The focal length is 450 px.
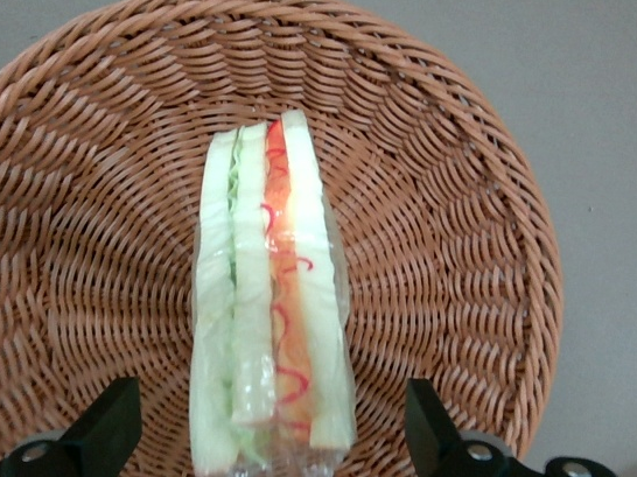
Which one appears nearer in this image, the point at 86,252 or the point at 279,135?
the point at 279,135

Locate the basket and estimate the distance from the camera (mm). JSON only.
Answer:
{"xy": [74, 189], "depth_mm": 232}

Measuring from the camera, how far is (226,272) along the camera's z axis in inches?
5.80

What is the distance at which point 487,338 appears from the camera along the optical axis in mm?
228

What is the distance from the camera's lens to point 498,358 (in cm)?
22.2

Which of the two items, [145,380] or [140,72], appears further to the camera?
[145,380]

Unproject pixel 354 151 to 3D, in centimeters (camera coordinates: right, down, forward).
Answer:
(1.9, -4.6, 24.0)

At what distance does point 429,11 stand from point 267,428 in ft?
0.759

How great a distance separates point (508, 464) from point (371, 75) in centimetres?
16.3

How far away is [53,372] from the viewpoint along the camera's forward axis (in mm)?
238

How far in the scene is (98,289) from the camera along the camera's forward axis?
0.237m

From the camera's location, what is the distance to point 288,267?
14.6 cm

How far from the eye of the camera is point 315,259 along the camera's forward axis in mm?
148

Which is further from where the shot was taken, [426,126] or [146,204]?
[146,204]

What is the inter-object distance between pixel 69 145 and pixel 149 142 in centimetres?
3.8

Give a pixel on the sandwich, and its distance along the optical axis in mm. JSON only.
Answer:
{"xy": [271, 306], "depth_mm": 139}

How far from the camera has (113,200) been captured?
0.234 m

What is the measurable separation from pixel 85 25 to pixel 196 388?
155mm

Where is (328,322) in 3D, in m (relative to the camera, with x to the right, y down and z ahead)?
(0.003, 0.026, 0.141)
